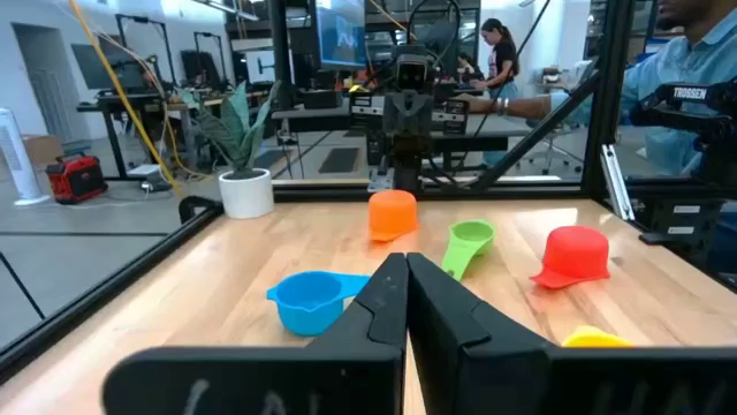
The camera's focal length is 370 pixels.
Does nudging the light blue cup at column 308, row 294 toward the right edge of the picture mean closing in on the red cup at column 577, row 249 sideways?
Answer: yes
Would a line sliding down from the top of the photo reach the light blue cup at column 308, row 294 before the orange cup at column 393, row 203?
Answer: no
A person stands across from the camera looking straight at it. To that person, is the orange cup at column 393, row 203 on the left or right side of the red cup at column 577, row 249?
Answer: right
